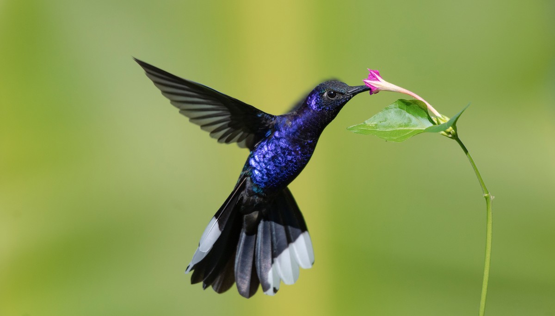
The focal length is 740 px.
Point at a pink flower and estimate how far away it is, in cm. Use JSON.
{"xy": [388, 86], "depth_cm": 32.3}
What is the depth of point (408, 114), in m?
0.302
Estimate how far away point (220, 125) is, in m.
0.394
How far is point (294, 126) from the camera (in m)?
0.370
